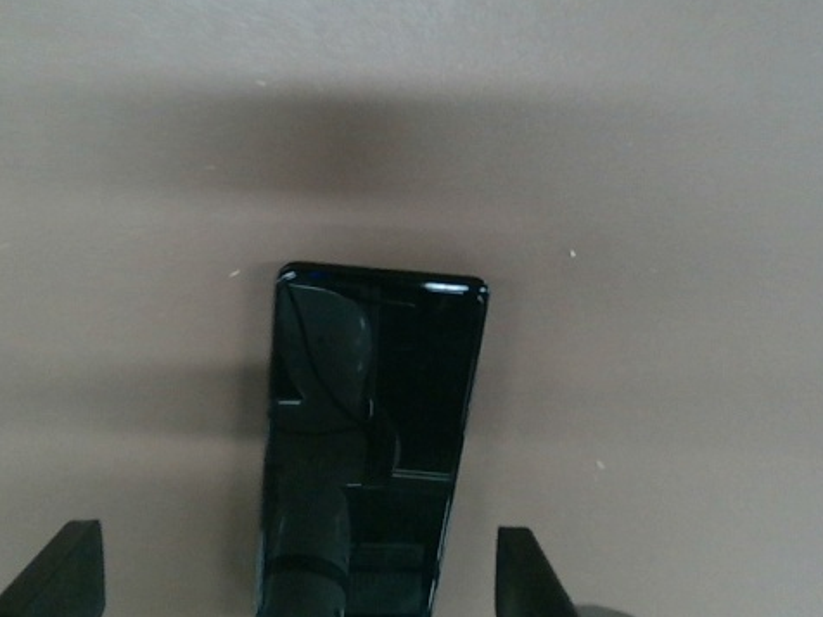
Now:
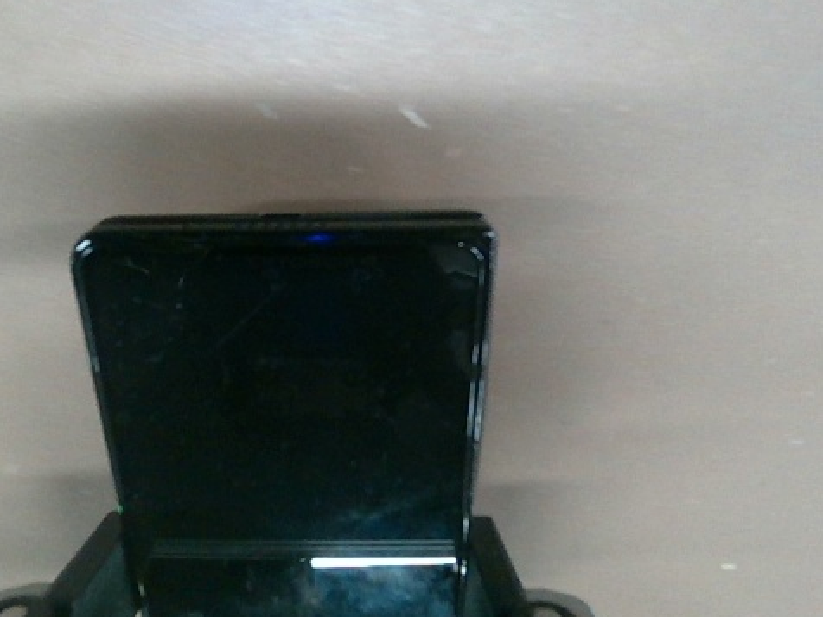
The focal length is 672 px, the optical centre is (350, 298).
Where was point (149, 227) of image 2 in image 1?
moved
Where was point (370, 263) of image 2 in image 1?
moved
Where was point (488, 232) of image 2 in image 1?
moved
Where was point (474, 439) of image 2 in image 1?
moved
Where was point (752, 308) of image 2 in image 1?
out of view
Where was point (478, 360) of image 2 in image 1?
moved
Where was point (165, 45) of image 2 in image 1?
out of view
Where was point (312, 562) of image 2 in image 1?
out of view
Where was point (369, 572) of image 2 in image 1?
out of view
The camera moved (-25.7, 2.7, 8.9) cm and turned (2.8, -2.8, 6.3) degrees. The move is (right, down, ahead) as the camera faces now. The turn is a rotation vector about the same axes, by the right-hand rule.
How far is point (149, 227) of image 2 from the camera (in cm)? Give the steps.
Match in image 1: it moved, so can't triangulate
Estimated depth ≈ 11.0 cm
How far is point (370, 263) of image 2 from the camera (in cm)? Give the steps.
Match in image 1: it moved, so can't triangulate
Estimated depth ≈ 10.9 cm
